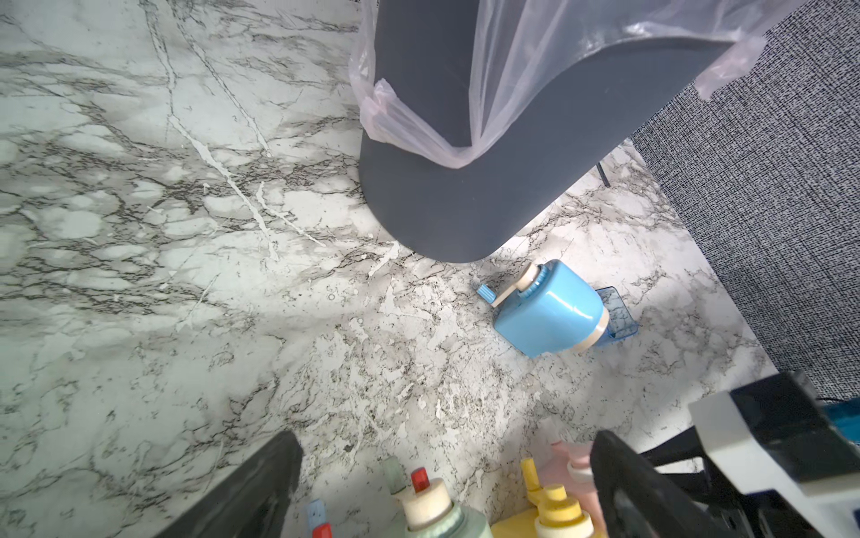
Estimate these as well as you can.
| Cam view up-or-down from the gripper's centerline for the grey bin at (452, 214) | up |
| end effector to the bright blue sharpener axial | 5.7 inches |
| the grey bin distance along gripper axis | 6.9 inches |
